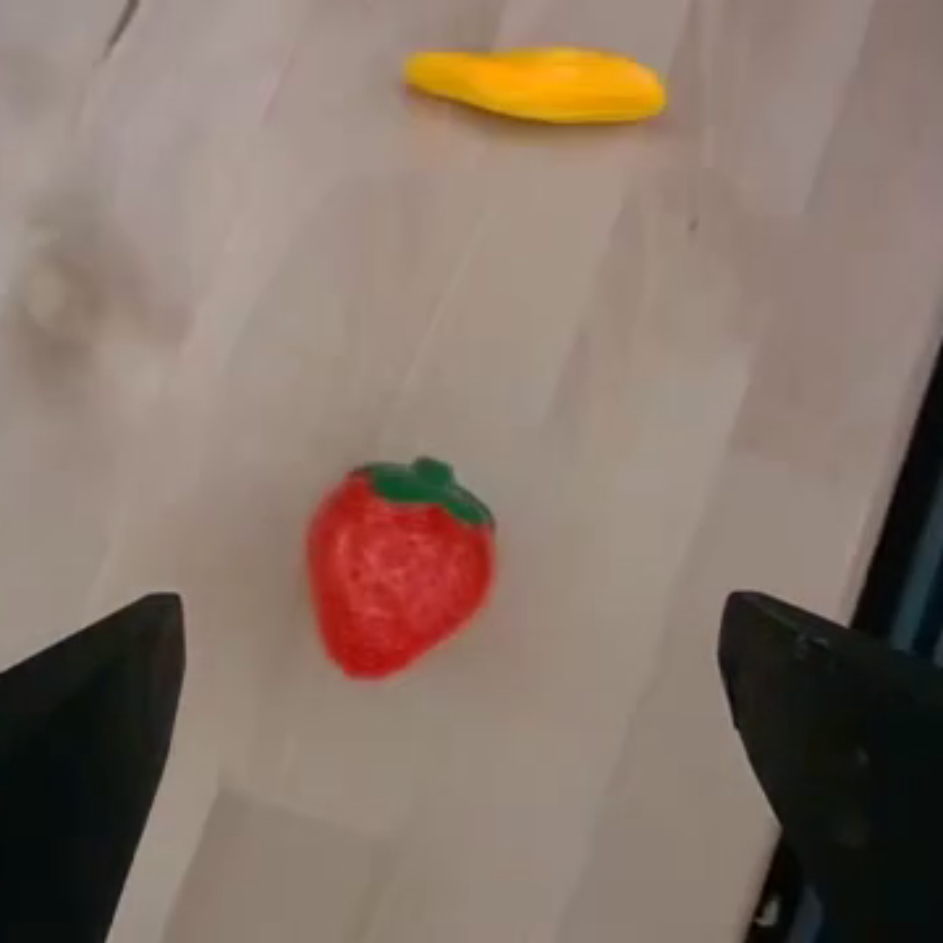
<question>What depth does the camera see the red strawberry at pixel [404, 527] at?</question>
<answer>The depth is 17.5 centimeters.</answer>
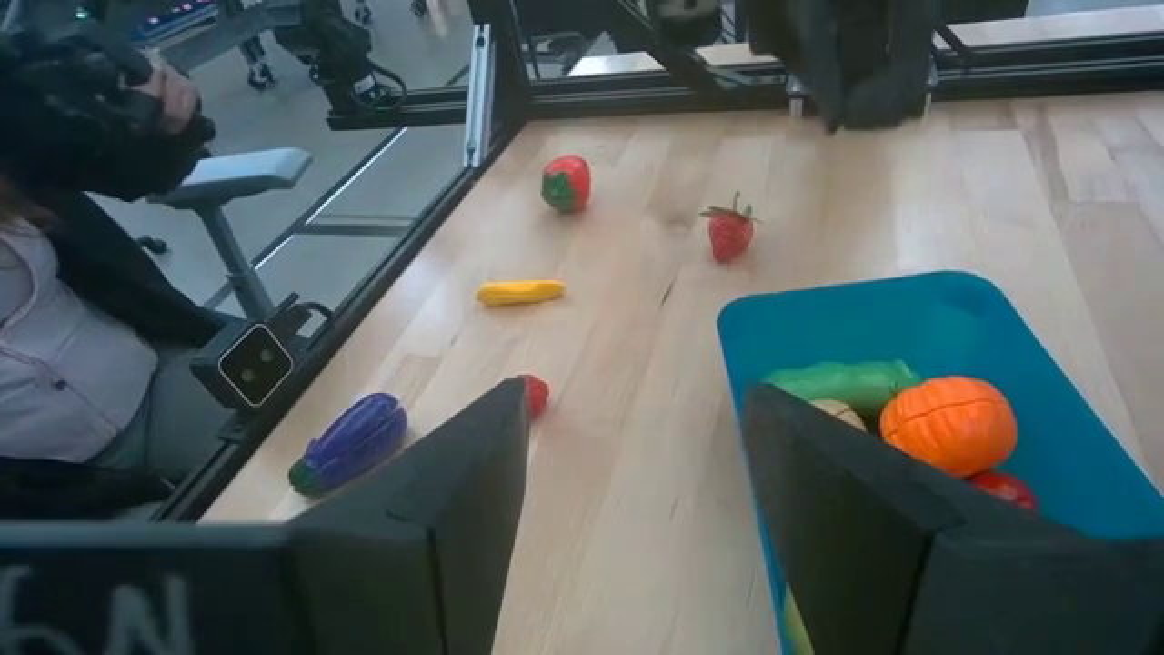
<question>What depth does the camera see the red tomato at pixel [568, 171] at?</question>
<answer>The depth is 50.6 centimeters.</answer>
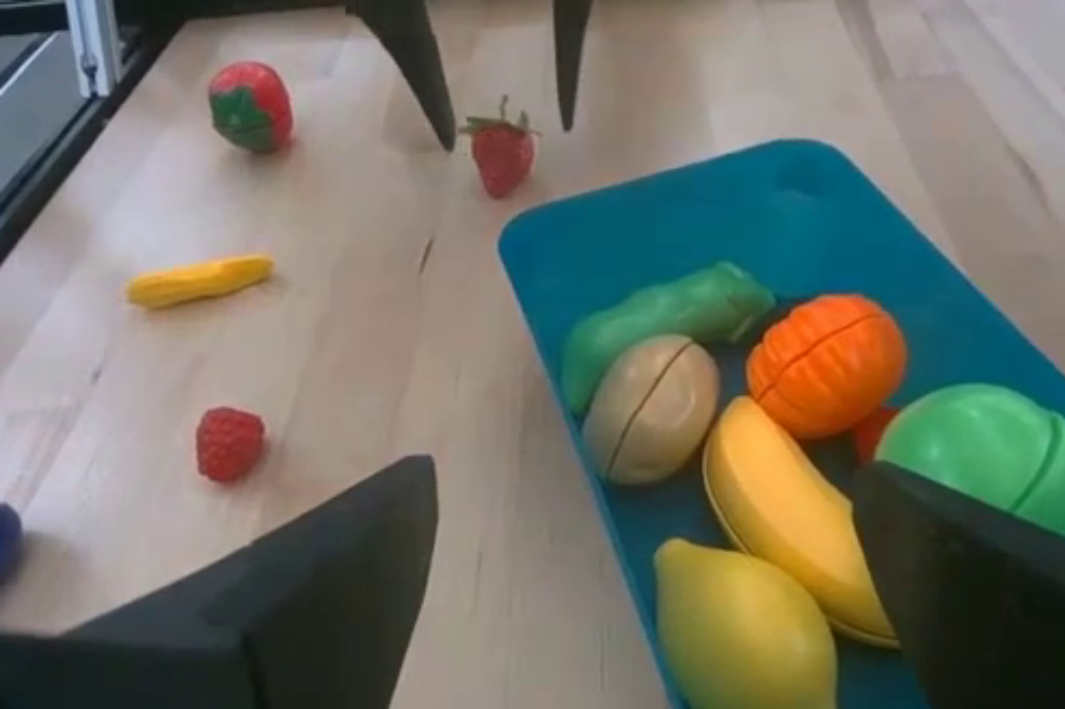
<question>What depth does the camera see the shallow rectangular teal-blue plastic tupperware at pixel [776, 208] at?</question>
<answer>The depth is 26.6 centimeters.</answer>
